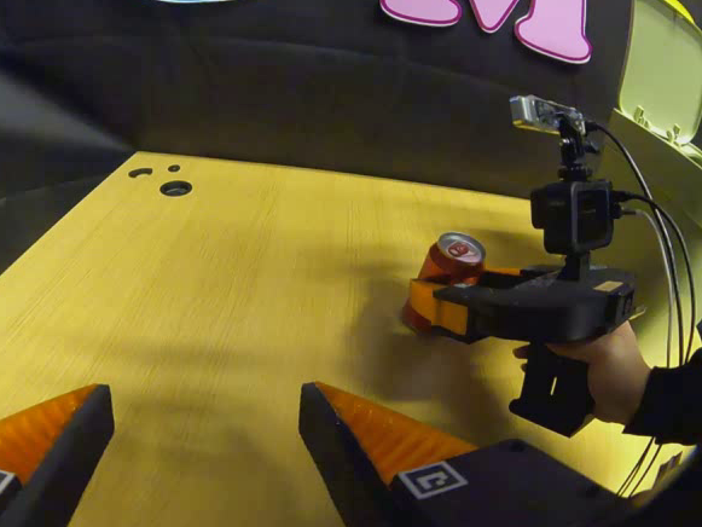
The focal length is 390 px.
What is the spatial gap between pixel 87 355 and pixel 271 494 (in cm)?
22.9

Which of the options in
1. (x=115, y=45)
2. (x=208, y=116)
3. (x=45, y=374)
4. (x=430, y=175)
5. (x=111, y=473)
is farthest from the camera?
(x=430, y=175)

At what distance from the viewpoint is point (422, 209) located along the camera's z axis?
662 mm

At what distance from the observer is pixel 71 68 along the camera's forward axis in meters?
0.429

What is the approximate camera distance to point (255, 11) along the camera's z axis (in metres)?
0.420

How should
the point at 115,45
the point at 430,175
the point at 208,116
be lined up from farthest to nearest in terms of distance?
1. the point at 430,175
2. the point at 208,116
3. the point at 115,45

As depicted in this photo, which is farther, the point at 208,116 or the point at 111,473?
the point at 208,116

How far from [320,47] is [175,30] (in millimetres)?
217

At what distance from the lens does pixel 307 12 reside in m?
0.432

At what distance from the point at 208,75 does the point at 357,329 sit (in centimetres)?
46.5

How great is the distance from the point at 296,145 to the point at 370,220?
0.194m

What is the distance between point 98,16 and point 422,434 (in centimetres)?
65.6

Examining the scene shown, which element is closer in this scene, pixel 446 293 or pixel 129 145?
pixel 446 293

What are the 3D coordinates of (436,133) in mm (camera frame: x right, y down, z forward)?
(159, -234, 612)

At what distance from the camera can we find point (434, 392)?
0.375 m

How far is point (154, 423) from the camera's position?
0.274 metres

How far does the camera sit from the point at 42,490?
61mm

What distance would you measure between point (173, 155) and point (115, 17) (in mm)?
339

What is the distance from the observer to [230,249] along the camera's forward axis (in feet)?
1.596

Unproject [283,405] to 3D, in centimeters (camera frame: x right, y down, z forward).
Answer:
(-5.1, 14.6, 32.7)

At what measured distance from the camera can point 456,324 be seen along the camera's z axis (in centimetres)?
32.1

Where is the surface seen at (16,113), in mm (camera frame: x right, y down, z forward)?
(-558, -298, 430)

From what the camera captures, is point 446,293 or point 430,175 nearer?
point 446,293
